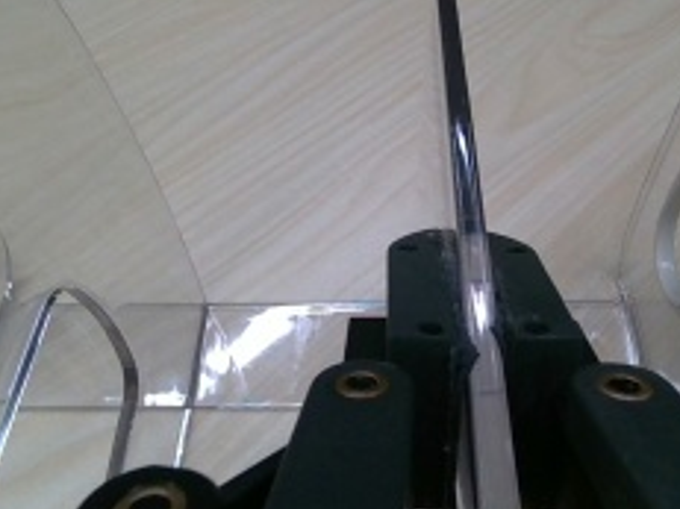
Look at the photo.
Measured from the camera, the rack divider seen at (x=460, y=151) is 9 centimeters away.
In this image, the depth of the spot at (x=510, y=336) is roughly 8 centimeters.
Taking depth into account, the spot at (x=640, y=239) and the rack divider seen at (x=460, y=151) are 18 centimeters apart.
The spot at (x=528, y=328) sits 8 centimeters from the camera.
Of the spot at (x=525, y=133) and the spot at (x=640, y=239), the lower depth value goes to the spot at (x=640, y=239).
